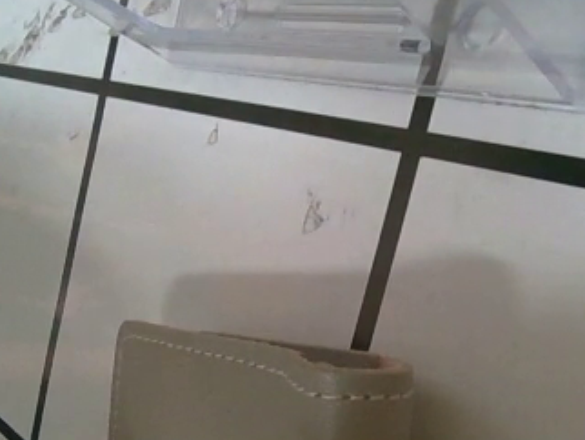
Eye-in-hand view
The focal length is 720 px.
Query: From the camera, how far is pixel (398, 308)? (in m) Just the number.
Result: 0.115
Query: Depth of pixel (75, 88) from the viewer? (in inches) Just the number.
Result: 7.8
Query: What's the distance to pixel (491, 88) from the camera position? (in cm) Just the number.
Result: 10.9
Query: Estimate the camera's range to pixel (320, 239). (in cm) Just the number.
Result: 13.0
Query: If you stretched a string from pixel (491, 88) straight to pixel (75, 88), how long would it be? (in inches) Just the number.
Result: 5.0
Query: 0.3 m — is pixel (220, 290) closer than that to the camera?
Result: Yep
